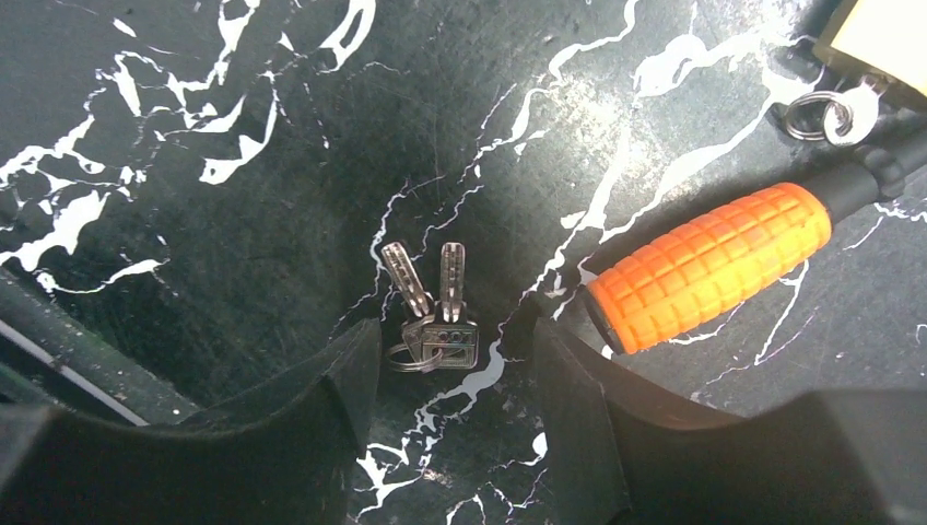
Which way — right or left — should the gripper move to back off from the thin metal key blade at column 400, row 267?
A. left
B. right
B

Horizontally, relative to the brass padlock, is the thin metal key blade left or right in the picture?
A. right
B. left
B

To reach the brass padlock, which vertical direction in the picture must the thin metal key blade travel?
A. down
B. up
B

